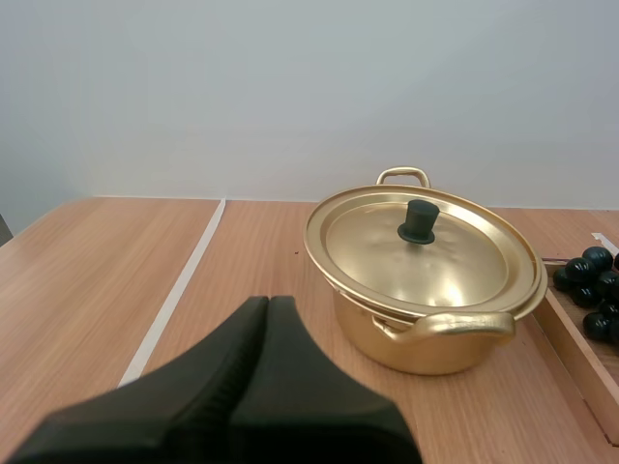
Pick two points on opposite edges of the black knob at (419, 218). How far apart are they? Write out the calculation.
Real span ≈ 3.2 cm
Endpoints: (414, 243), (424, 201)
Span in the image = sqrt((424 - 414)^2 + (243 - 201)^2) = 43 px
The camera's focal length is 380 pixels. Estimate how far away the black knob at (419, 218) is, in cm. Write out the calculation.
Depth = focal length * real span / span in the image = 380 * 3.2 / 43 = 28.3 cm
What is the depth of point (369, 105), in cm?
42.7
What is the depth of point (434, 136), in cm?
44.4
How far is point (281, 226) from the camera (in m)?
0.444
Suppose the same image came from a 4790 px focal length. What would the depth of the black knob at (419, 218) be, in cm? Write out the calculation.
Depth = focal length * real span / span in the image = 4790 * 3.2 / 43 = 356.5 cm
